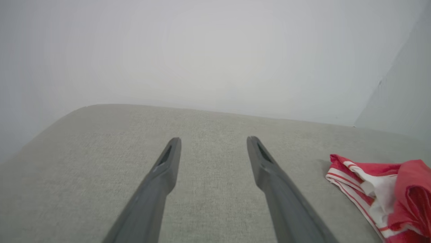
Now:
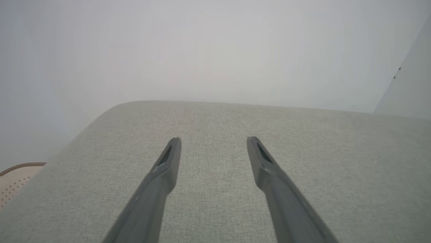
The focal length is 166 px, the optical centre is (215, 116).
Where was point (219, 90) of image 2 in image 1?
[199, 95]
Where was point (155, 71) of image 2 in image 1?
[128, 70]
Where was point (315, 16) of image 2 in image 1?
[302, 23]
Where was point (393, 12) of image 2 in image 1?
[378, 26]
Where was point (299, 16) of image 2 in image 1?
[286, 22]
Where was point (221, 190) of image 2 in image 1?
[186, 229]
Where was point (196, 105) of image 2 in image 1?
[171, 112]
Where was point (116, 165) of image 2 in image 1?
[59, 192]
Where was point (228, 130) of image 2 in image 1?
[203, 145]
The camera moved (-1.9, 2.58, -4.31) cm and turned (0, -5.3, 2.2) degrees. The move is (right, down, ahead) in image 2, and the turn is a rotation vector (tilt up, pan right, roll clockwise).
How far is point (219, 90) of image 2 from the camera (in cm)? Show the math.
Same point in image 1: (199, 95)
Lens distortion: small
With the camera's turn undone = (199, 95) rotated by (0, 5.3, -2.2) degrees = (214, 95)
Shift in x = 214 - 219 = -5 px, too small to triangulate
Estimated depth ≈ 64.8 cm
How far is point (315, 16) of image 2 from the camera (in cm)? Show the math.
Same point in image 1: (302, 23)
Lens distortion: small
With the camera's turn undone = (302, 23) rotated by (0, 5.3, -2.2) degrees = (319, 14)
Shift in x = 319 - 315 = 4 px, too small to triangulate
Estimated depth ≈ 51.5 cm
